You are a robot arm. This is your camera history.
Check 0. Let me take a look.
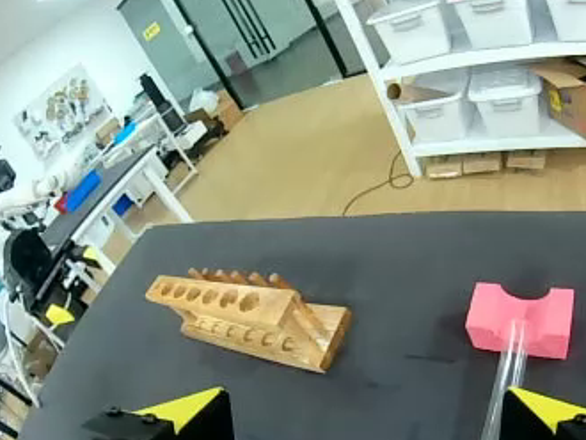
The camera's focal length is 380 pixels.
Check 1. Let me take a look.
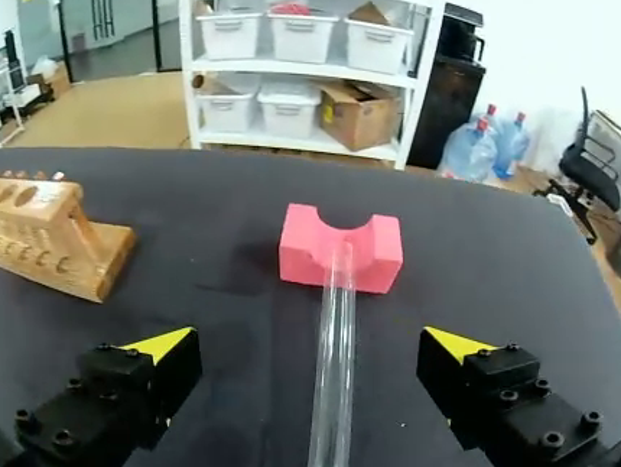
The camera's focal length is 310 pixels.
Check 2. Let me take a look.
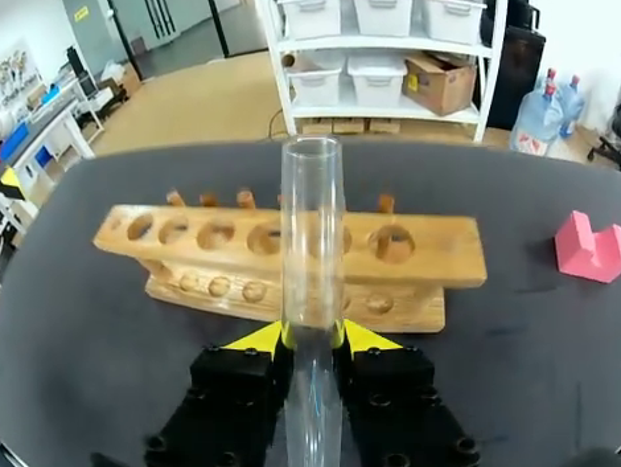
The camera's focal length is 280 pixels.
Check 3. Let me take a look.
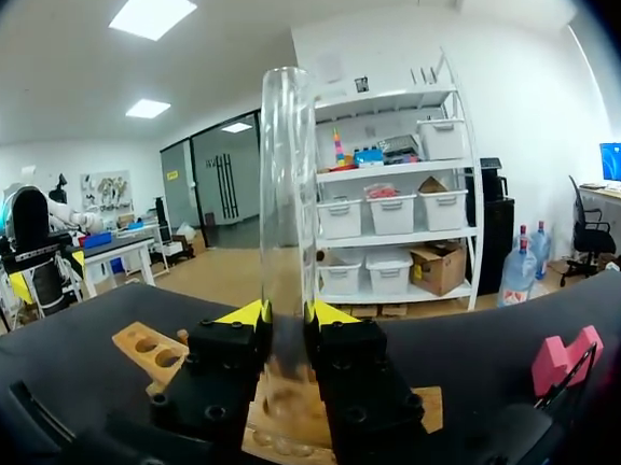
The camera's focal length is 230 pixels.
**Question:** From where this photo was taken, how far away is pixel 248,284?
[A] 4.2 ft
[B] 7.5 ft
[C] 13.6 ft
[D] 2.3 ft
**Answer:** [B]

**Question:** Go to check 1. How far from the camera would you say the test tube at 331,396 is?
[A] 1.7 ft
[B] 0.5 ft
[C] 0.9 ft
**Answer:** [B]

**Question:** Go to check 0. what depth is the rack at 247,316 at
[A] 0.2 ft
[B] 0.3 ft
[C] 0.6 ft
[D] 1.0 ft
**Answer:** [D]

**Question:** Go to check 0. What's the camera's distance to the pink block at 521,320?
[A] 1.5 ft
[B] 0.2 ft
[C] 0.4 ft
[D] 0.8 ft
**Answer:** [D]

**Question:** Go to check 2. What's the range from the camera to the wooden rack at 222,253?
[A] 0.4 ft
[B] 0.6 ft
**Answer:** [A]

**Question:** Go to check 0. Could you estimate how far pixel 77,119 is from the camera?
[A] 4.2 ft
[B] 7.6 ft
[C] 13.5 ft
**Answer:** [C]

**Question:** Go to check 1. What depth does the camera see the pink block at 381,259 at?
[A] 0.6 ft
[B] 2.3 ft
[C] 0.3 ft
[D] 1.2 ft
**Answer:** [A]

